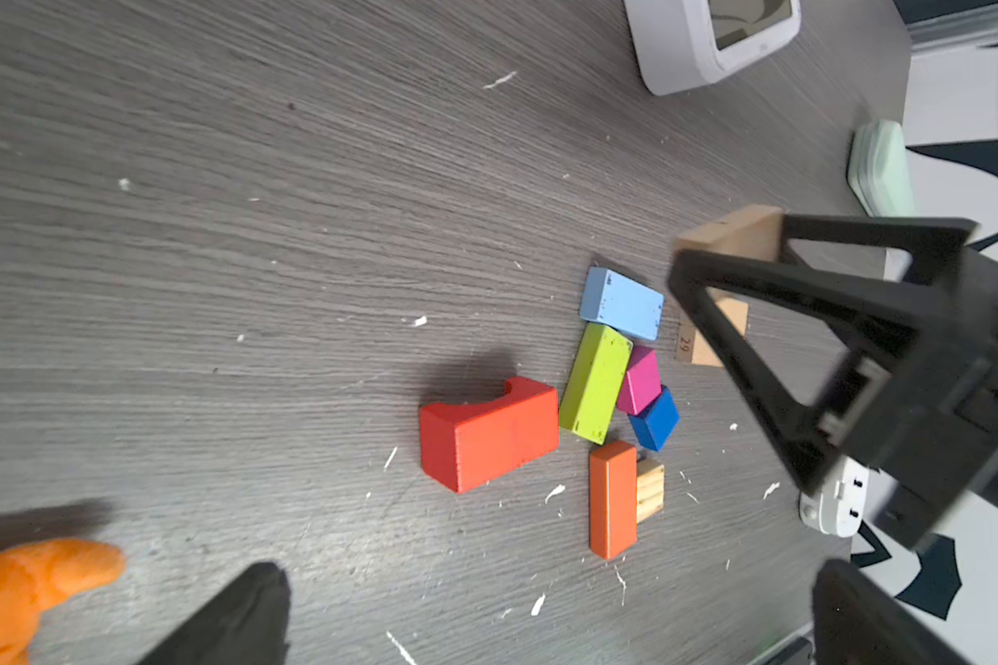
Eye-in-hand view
Ranking the objects by how close they appear to the image's bottom edge, closest first, does the red block seen at [484, 440] rank above the light blue block seen at [623, 305]? Answer in JSON.
=> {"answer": "yes"}
A caption banner slides in from one edge of the photo. From which edge, top or bottom, must it come to cover the light blue block seen at [623, 305] before the red block seen at [484, 440]? Answer in JSON.
=> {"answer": "top"}
